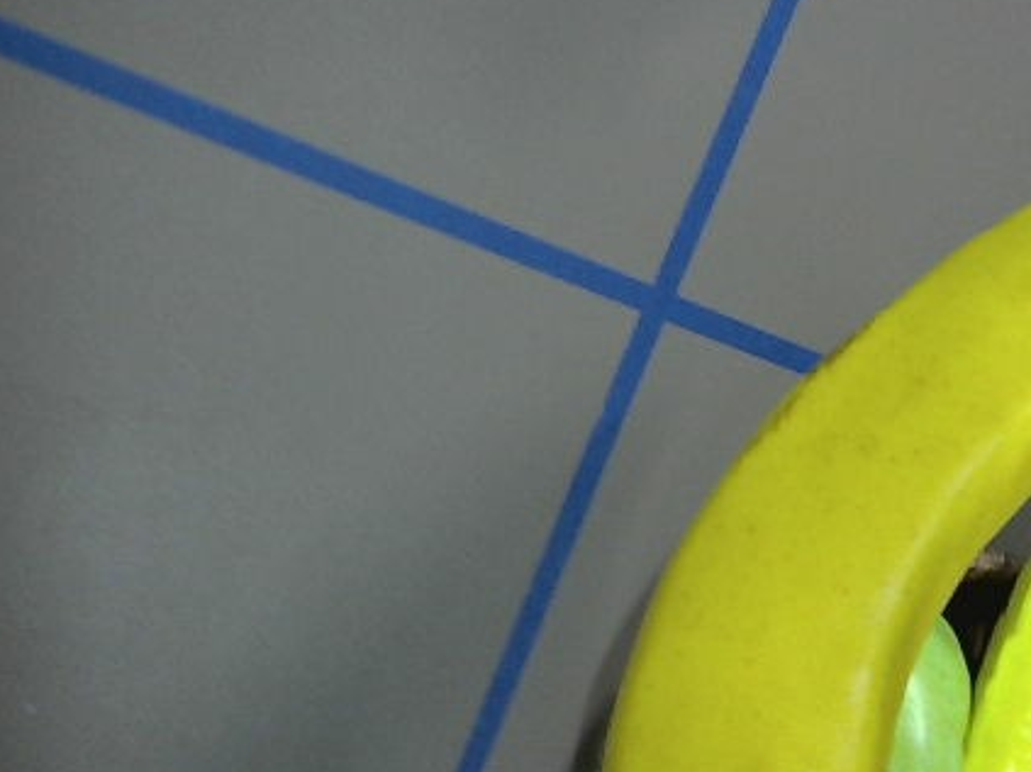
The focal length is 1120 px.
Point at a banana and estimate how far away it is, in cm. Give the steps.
Position in the image: (800, 595)
Endpoints: (770, 414), (978, 549)
Size in pixels = √((978 - 770)² + (549 - 414)²) = 248 px
Physical size ≈ 2.8 cm
Depth = focal length × physical size / size in pixels = 1120 × 2.8 / 248 = 12.6 cm
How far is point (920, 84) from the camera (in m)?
0.421
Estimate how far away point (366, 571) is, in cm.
37.5
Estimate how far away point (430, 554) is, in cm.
38.2
